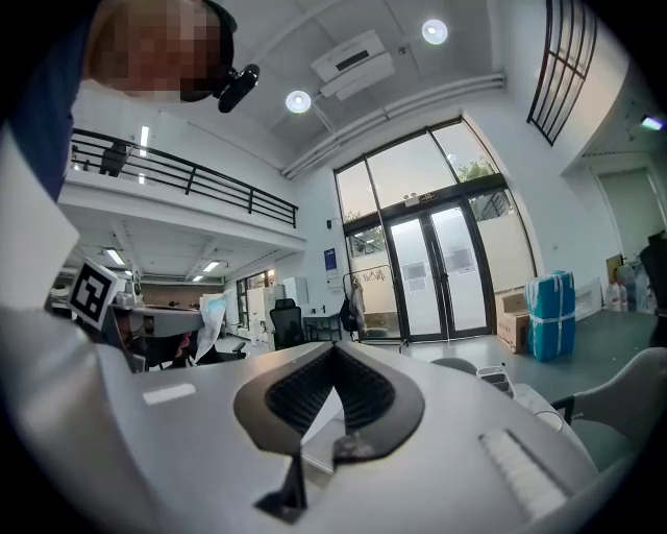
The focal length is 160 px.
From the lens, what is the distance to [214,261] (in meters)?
3.21

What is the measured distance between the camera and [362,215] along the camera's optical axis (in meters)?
3.29

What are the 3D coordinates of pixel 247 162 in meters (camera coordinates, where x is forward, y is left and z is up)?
(2.967, 2.051, 2.361)

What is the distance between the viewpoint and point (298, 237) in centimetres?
356.7

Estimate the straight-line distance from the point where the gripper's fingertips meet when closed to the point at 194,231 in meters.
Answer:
2.89

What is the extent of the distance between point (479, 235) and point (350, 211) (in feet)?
8.49

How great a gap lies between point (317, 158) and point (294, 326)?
376.9 centimetres

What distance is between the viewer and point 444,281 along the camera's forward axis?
2.34 metres

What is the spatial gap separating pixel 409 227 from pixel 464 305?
165.9cm

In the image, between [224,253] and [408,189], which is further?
[224,253]

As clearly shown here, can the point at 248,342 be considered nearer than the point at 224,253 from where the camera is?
No

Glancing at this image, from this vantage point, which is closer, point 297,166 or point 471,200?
point 471,200

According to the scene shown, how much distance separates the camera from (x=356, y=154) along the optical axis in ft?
11.09

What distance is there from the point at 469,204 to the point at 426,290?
1663 millimetres

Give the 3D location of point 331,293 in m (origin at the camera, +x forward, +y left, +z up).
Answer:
(3.220, 0.095, -0.602)

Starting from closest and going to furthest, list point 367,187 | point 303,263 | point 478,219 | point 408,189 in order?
point 478,219 → point 408,189 → point 367,187 → point 303,263

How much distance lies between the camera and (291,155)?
3.88 meters

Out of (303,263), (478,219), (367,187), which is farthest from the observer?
(303,263)

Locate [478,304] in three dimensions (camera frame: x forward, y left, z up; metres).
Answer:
(1.989, -2.300, -0.638)

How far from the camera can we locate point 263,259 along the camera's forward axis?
14.235 ft

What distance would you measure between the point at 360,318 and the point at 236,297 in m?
4.56

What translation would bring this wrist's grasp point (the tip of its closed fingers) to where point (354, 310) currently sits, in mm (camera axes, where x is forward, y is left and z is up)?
(2605, -332, -757)

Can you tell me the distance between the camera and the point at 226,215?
2.22 meters

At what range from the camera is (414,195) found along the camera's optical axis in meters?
2.67

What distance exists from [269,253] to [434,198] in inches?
160.13

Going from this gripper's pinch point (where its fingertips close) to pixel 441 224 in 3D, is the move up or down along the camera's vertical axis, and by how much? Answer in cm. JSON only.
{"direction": "up", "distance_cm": 74.7}

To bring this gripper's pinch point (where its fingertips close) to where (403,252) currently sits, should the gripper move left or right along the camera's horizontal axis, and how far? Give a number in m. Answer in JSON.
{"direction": "right", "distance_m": 1.249}
